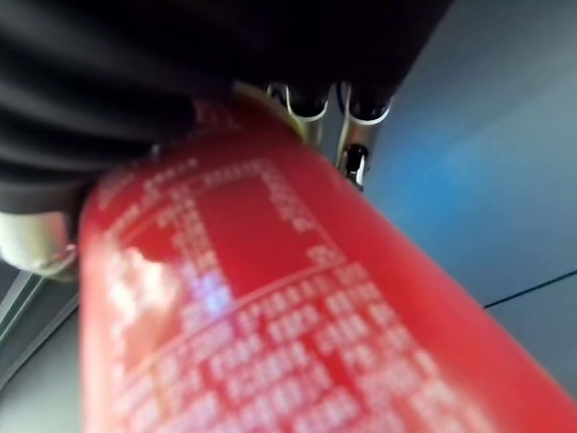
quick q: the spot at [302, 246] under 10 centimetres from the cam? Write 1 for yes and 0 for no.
1
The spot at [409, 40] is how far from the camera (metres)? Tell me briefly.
The spot at [409, 40] appears at a camera distance of 0.071 metres.
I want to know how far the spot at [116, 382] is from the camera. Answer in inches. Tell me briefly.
The range from the camera to the spot at [116, 382] is 1.9 inches.
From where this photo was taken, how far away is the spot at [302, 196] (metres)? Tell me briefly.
From the viewpoint of this photo, the spot at [302, 196] is 0.063 metres away.
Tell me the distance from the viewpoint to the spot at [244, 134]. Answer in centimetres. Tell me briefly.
Measured from the camera, the spot at [244, 134] is 7.3 centimetres away.
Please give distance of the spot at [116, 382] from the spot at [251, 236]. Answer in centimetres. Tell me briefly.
The spot at [251, 236] lies at a distance from the spot at [116, 382] of about 3.4 centimetres.
